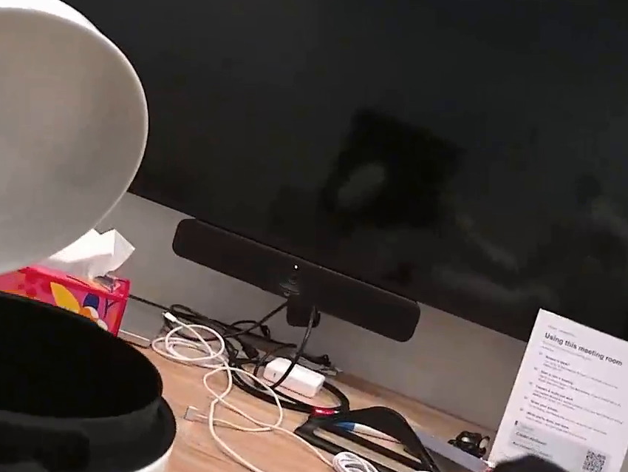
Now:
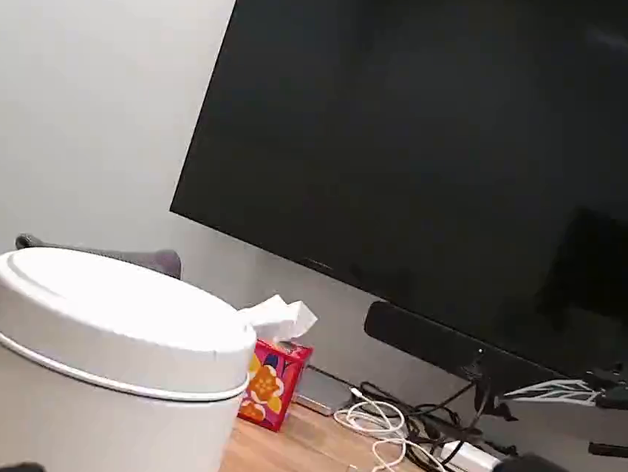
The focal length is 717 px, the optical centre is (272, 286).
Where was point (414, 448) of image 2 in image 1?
[238, 373]
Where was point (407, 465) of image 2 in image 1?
[237, 394]
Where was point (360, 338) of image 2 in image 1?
[169, 258]
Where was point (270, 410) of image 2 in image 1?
hidden
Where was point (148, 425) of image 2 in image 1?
out of view
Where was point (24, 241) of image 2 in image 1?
out of view
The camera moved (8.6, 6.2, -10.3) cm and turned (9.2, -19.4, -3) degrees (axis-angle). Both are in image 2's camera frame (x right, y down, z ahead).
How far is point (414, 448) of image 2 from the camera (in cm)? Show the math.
Match in image 1: (238, 373)
Lens distortion: small
Without the rotation = (238, 373) rotated by (-9.2, 19.4, 3) degrees = (482, 505)
Parallax in x = 482 - 414 = 68 px
Pixels from centre = 482 - 272 = 210 px
Depth = (focal length * move right - pixels from centre * move ahead) / parallax = (717 * 8.6 - 210 * (-10.3)) / 68 = (6166.2 - (-2163)) / 68 = 8329.2 / 68 = 122.5 cm
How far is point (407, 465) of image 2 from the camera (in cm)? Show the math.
Match in image 1: (237, 394)
Lens distortion: small
Without the rotation = (237, 394) rotated by (-9.2, 19.4, 3) degrees = (480, 529)
Parallax in x = 480 - 407 = 73 px
Pixels from centre = 480 - 272 = 208 px
Depth = (focal length * move right - pixels from centre * move ahead) / parallax = (717 * 8.6 - 208 * (-10.3)) / 73 = (6166.2 - (-2142.4)) / 73 = 8308.6 / 73 = 113.8 cm
